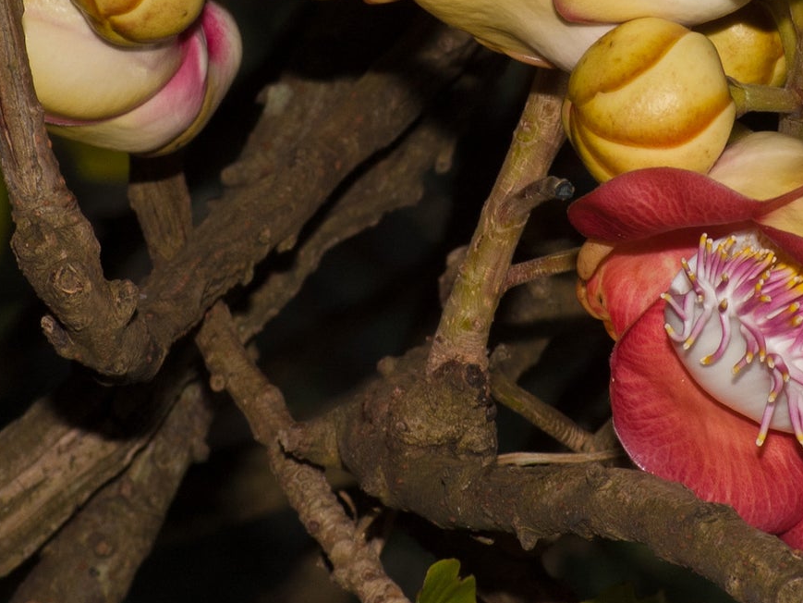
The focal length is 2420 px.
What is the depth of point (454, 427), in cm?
38.6
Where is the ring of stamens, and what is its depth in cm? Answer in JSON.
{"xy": [796, 360], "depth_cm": 35.5}
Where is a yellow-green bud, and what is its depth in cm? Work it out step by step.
Location: (649, 100)
Edge pixels: (565, 116), (727, 86)
Apparent span = sqrt((727 - 565)^2 + (116 - 86)^2) = 165 px
Actual span: about 2.3 cm
Distance = focal length * actual span / apparent span = 2420 * 2.3 / 165 = 33.7 cm
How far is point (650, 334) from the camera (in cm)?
36.1
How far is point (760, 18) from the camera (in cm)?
36.7
